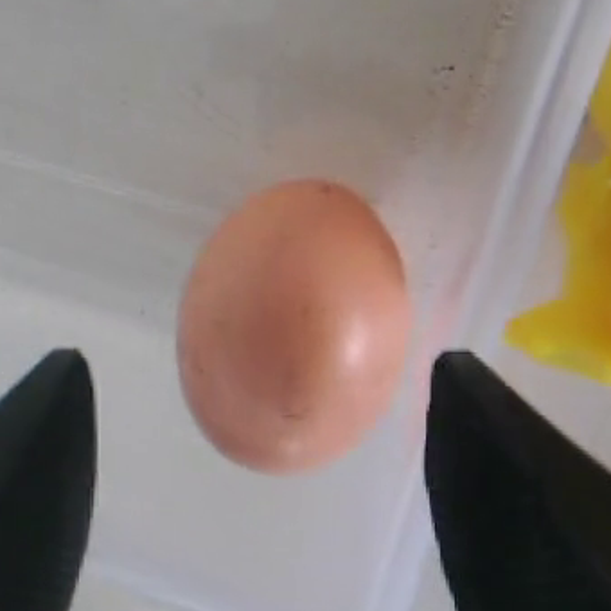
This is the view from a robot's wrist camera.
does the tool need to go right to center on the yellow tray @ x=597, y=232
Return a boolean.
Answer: true
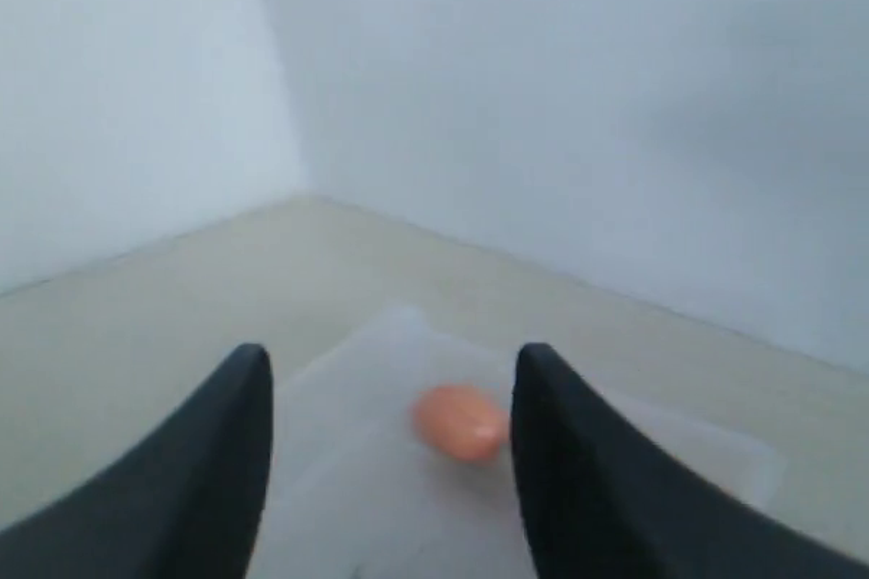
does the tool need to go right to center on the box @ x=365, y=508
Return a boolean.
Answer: false
